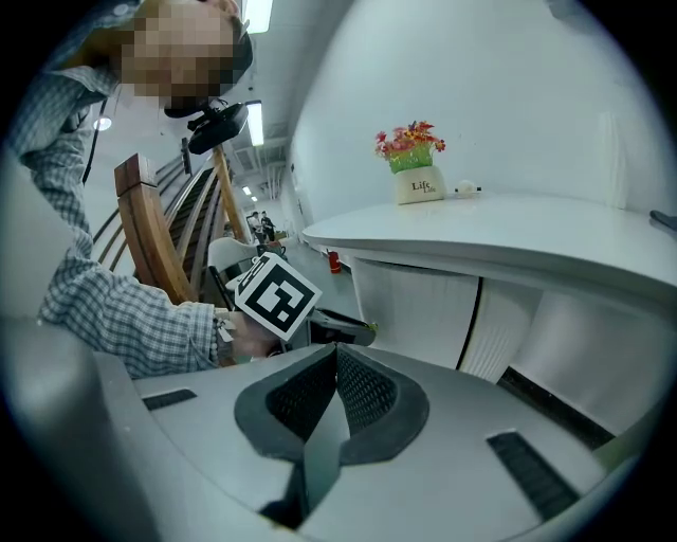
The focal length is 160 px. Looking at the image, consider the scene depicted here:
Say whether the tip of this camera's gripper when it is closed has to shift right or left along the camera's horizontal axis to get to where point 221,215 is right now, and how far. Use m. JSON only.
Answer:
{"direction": "left", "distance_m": 1.621}

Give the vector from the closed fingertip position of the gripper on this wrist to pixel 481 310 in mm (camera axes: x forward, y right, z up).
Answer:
(39, 173, 3)

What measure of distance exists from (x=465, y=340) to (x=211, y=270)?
4.653 feet

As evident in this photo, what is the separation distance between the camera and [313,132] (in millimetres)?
1539

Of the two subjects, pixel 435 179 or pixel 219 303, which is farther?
pixel 219 303

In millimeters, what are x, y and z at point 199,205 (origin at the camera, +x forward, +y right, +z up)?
(1042, -1172, 521)

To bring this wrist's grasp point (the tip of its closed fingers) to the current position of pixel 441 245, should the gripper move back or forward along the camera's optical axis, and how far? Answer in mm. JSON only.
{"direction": "back", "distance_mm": 33}

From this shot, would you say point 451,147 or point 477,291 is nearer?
point 477,291

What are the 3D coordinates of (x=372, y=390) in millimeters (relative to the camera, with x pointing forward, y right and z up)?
(67, 17, -61)

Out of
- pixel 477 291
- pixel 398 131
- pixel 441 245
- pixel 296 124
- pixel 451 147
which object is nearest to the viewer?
pixel 441 245

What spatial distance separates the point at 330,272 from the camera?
2122mm

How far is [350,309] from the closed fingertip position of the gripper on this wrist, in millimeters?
1266

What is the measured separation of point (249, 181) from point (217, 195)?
2.738m

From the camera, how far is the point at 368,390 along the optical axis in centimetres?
7.0

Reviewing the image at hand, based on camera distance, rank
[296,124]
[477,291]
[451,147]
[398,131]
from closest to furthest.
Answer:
1. [477,291]
2. [398,131]
3. [451,147]
4. [296,124]

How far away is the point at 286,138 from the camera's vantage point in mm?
2582

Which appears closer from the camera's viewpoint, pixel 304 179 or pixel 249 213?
pixel 304 179

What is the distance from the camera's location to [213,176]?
1.524 metres

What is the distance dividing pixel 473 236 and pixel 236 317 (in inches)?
9.00

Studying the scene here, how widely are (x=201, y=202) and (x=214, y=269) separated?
25.64 inches

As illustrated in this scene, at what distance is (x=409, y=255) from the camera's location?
0.323 ft

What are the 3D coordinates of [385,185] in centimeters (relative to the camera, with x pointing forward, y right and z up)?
(88.7, 28.3, 49.7)

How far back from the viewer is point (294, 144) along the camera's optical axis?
92.83 inches

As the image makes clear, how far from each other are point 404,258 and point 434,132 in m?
0.747

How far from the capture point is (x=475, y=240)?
6.3 cm

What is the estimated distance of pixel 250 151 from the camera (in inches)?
105.39

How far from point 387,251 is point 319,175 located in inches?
81.43
